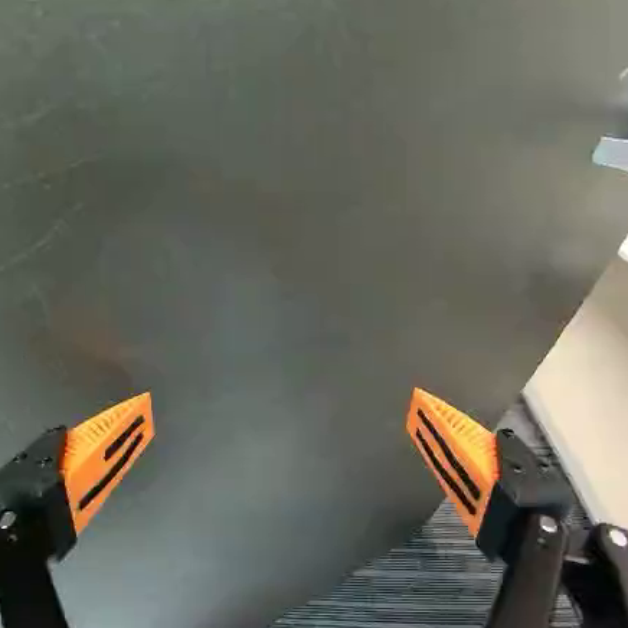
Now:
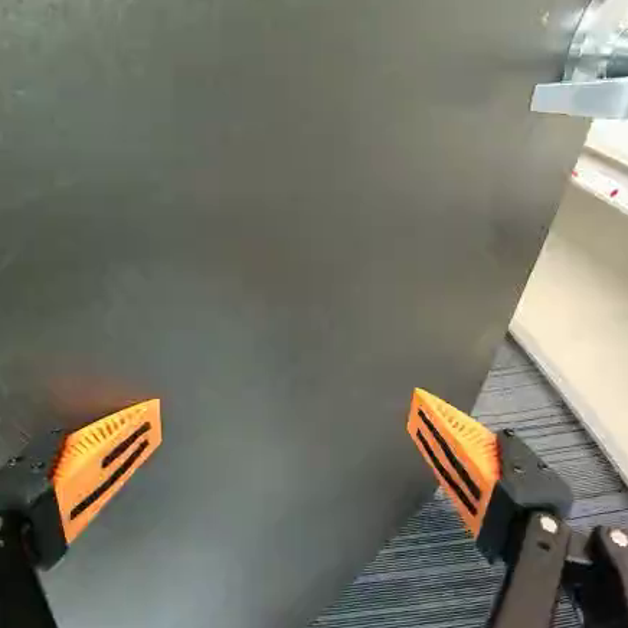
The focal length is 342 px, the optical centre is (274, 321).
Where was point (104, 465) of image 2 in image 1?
moved
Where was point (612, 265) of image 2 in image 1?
[608, 309]
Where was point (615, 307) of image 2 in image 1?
[605, 350]
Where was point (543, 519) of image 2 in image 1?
on the gripper
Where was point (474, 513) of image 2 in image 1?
on the gripper
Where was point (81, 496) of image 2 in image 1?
moved
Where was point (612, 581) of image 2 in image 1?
on the gripper
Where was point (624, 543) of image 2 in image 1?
on the gripper
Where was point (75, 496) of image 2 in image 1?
moved
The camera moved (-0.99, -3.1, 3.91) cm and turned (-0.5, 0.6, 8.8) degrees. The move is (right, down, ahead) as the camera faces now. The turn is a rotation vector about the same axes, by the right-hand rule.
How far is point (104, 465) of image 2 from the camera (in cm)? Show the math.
Same point in image 1: it moved, so can't triangulate
Depth: about 14.3 cm
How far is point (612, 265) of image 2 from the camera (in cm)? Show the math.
Same point in image 1: (608, 309)
Lens distortion: too large to triangulate
Depth: about 89.6 cm
